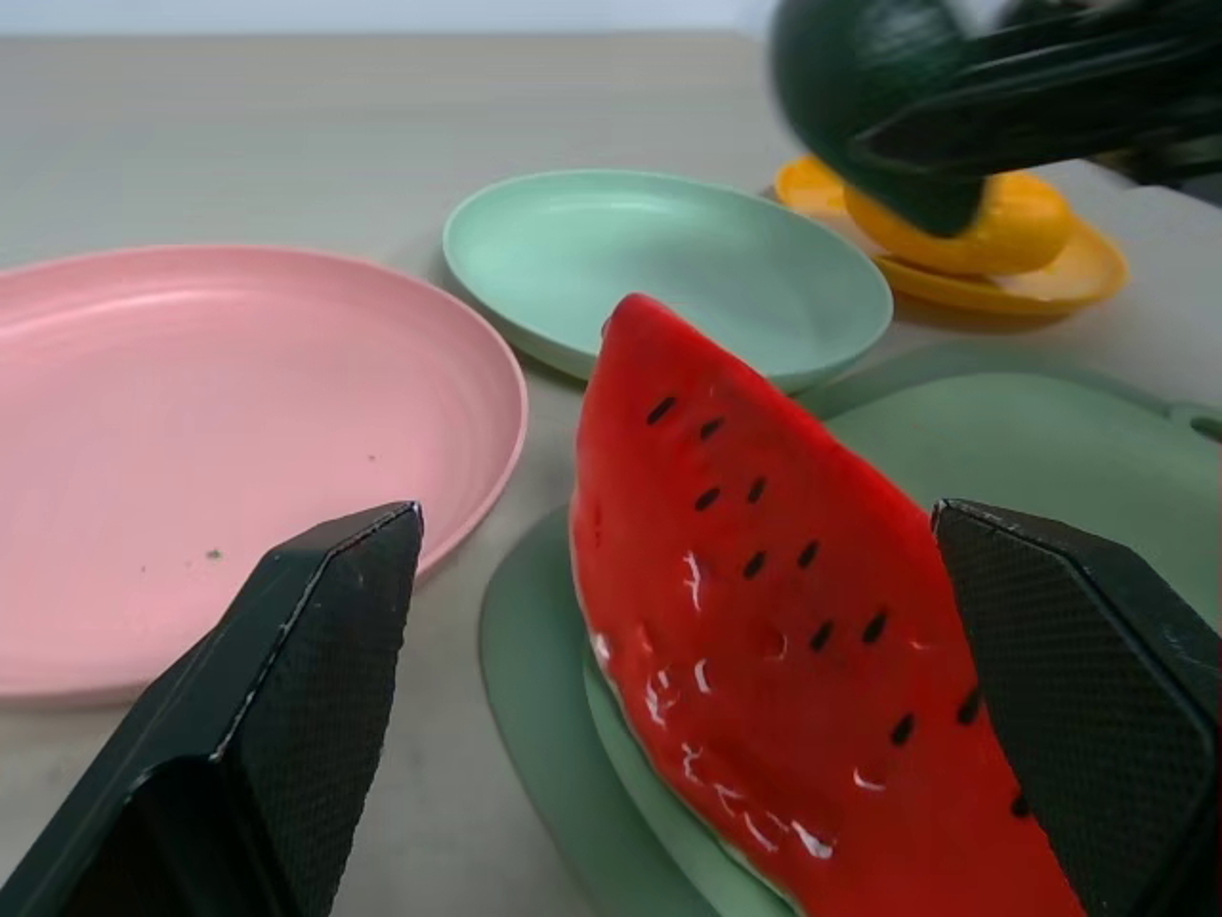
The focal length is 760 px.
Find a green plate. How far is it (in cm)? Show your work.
Position in the image: (554, 247)
Edges: (447, 264), (889, 292)
Size in pixels = √((889 - 447)² + (292 - 264)²) = 443 px
True size ≈ 18.4 cm
Depth = focal length × true size / size in pixels = 760 × 18.4 / 443 = 31.6 cm
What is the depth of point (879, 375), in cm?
30.7
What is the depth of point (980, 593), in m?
0.091
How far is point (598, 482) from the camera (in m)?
0.171
